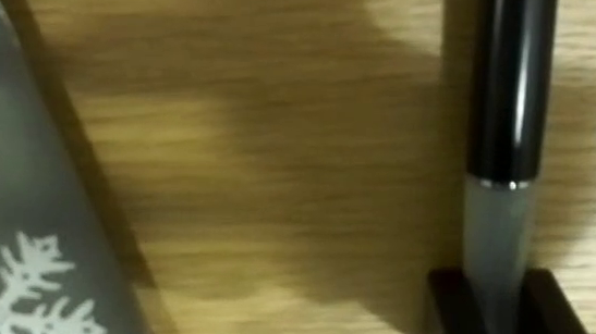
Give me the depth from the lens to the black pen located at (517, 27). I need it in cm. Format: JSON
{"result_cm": 13.9}

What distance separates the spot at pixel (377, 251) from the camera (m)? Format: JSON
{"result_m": 0.166}

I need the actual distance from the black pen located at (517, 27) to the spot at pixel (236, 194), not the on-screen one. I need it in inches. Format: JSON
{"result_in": 2.5}

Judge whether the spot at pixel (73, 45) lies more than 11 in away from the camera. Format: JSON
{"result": false}

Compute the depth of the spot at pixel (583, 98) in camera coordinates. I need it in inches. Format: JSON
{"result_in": 6.2}

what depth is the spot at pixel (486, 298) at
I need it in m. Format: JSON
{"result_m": 0.156}

